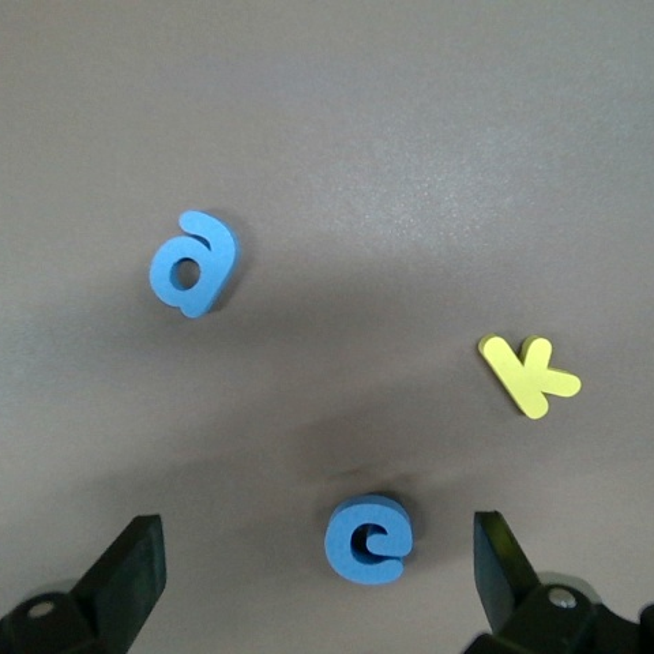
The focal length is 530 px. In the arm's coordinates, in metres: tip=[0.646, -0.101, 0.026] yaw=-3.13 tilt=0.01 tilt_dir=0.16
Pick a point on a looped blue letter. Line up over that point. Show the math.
Looped blue letter: at (210, 241)
Spot straight below the gripper: (324, 483)
Gap right in the picture ≈ -0.036 m
Gap up in the picture ≈ 0.087 m
Picture right, in the arm's axes = (cos(yaw), sin(yaw)) = (cos(-3.13), sin(-3.13)) = (-1.000, -0.012)
Picture up, in the arm's axes = (-sin(yaw), cos(yaw)) = (0.012, -1.000)
Move = gap right × picture right + gap up × picture up = -0.036 × (-1.000, -0.012) + 0.087 × (0.012, -1.000) = (0.037, -0.087) m
New position = tip + move = (0.646, -0.101) + (0.037, -0.087) = (0.683, -0.188) m
Distance to move = √(0.037² + (-0.087)²) = 0.095 m
Lined up to begin with (within 0.02 m)? 0.095 ≥ 0.02, so no
